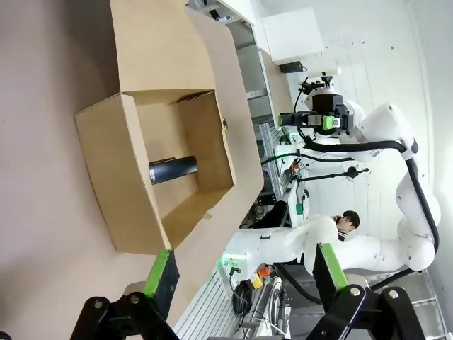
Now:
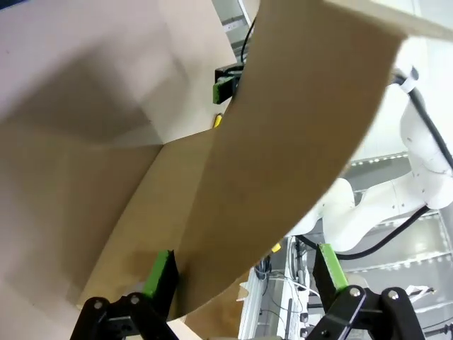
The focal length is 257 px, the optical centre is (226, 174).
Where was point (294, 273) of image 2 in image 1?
[273, 319]
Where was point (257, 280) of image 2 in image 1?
[233, 313]
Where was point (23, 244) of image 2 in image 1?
[72, 72]
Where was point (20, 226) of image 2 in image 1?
[76, 64]
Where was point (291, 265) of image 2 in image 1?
[272, 312]
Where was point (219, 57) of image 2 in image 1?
[232, 85]
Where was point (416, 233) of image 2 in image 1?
hidden
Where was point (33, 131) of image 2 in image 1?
[106, 35]
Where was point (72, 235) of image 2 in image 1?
[99, 94]
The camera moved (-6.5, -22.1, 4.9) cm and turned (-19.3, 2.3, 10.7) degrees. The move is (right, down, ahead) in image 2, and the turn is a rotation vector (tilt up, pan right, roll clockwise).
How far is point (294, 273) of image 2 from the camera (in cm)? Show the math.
Same point in image 1: (273, 319)
Lens distortion: too large to triangulate
Depth ≈ 107.6 cm
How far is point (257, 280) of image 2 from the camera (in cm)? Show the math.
Same point in image 1: (233, 313)
Lens distortion: too large to triangulate
Depth ≈ 95.4 cm
